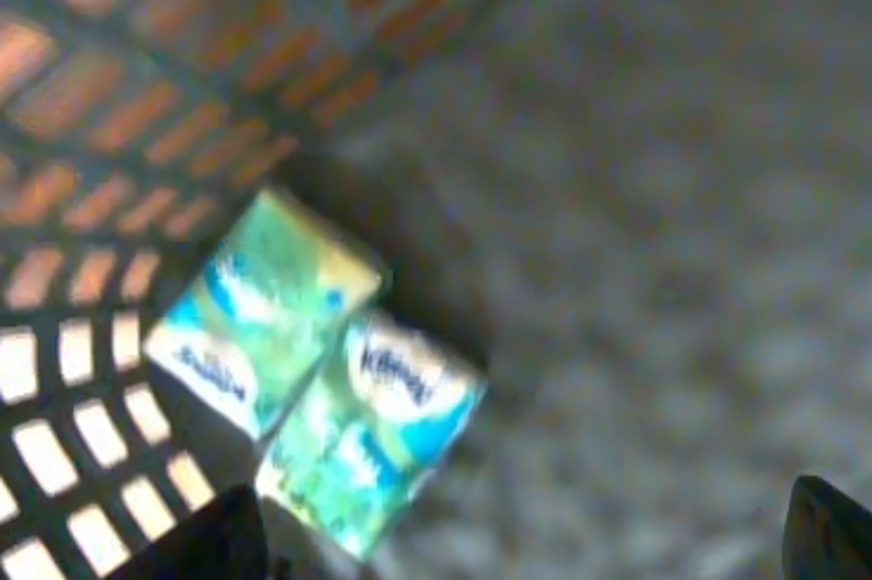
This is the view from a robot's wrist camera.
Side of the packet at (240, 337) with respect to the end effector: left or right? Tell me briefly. The packet at (240, 337) is positioned to the gripper's left.
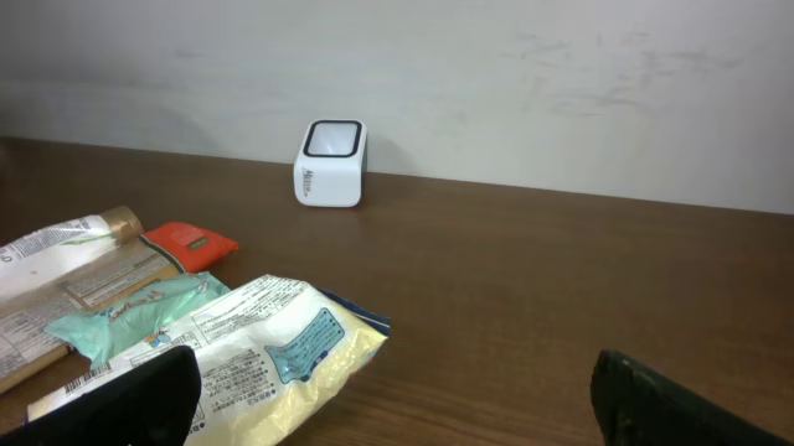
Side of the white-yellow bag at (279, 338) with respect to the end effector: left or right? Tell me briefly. The white-yellow bag at (279, 338) is positioned to the gripper's left.
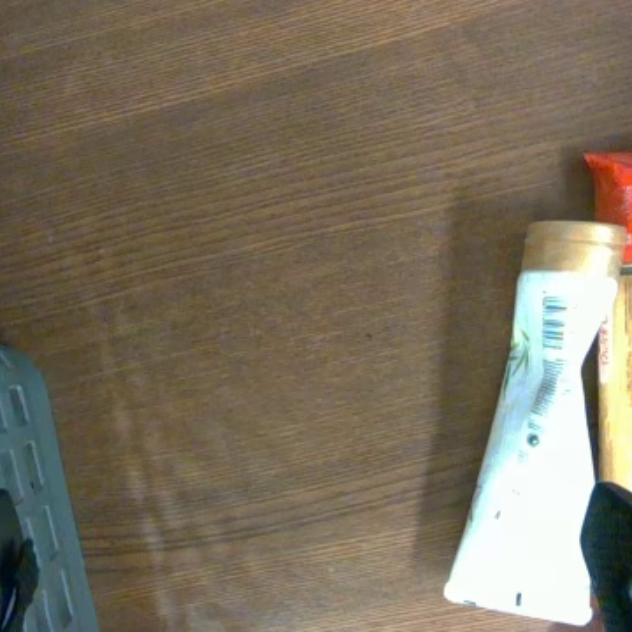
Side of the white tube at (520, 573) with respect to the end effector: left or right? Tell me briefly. The white tube at (520, 573) is positioned to the gripper's right.
